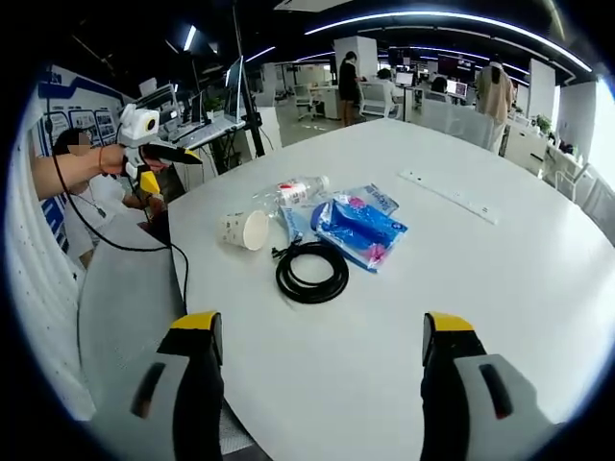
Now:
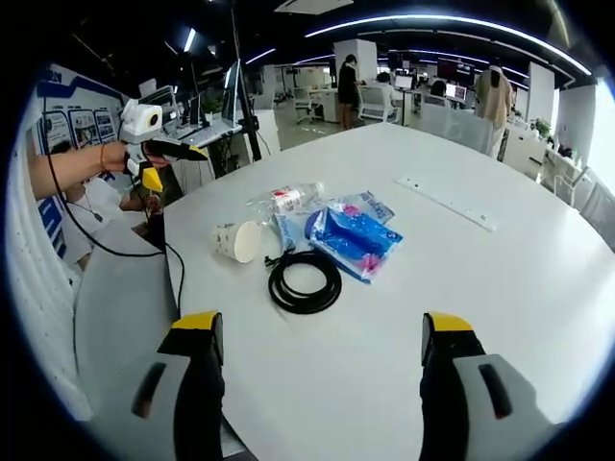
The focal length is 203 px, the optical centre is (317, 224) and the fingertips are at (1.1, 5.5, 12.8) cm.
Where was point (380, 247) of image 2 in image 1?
[386, 236]
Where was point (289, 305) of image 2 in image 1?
[297, 295]
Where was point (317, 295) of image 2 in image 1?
[325, 284]
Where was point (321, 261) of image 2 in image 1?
[328, 252]
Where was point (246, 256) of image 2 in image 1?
[255, 244]
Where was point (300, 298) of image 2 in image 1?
[307, 287]
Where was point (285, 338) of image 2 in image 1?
[292, 328]
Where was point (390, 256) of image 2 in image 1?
[395, 246]
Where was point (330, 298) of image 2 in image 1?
[337, 287]
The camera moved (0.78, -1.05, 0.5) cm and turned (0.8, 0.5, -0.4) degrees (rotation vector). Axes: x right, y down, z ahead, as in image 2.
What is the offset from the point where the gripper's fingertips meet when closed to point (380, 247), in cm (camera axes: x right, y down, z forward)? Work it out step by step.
Match in image 1: (386, 236)
Lens distortion: small
Corrected for the turn = (386, 236) rotated by (-0.8, -0.5, 0.4) degrees = (384, 239)
Parallax in y = 239 − 247 = -8 px, too small to triangulate
Depth ≈ 29.4 cm
Right of the camera ≈ 9.4 cm
Down from the camera ≈ 3.5 cm
Offset = (right, down, depth) − fingertips = (9.4, 3.5, 29.4) − (1.1, 5.5, 12.8) = (8.3, -2.0, 16.6) cm
Would closing now pinch that exact spot? no
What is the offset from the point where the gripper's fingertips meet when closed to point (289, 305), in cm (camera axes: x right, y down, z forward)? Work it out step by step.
Match in image 1: (297, 295)
Lens distortion: small
Corrected for the turn = (297, 295) rotated by (-0.8, -0.5, 0.4) degrees = (295, 298)
Parallax in y = 298 − 305 = -7 px, too small to triangulate
Depth ≈ 26.6 cm
Right of the camera ≈ -3.9 cm
Down from the camera ≈ 11.4 cm
Offset = (right, down, depth) − fingertips = (-3.9, 11.4, 26.6) − (1.1, 5.5, 12.8) = (-5.0, 5.9, 13.8) cm
Would closing now pinch that exact spot? no
